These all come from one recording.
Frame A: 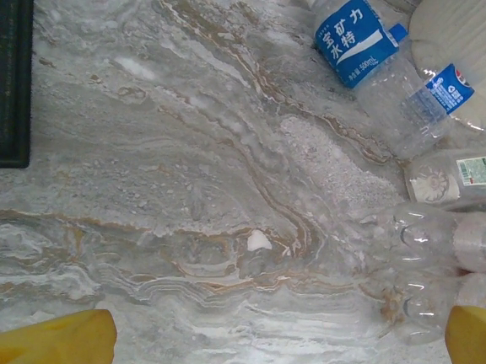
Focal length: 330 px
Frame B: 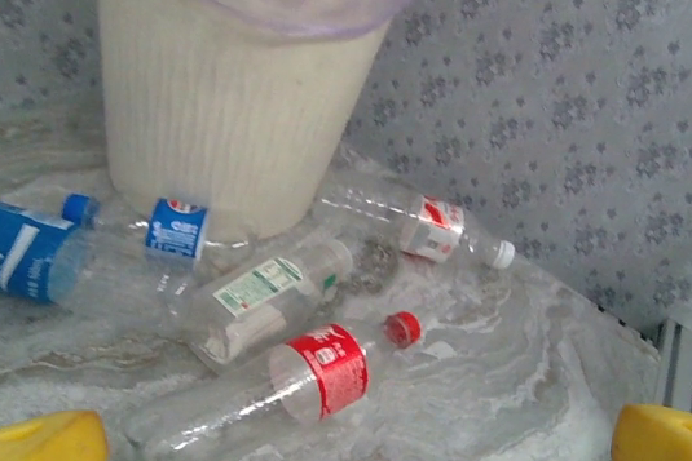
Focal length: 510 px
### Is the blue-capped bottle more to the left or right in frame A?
Right

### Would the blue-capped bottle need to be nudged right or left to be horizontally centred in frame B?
Right

